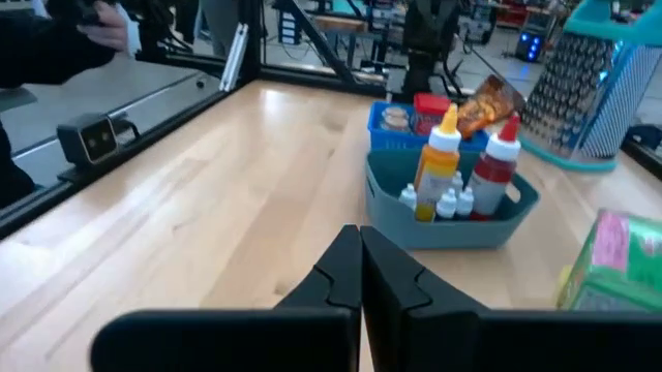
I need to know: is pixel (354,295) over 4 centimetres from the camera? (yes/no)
yes
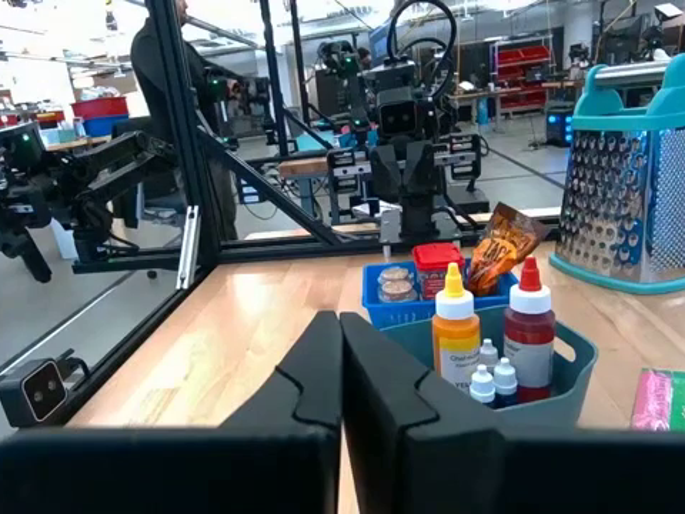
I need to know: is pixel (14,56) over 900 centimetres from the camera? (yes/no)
no
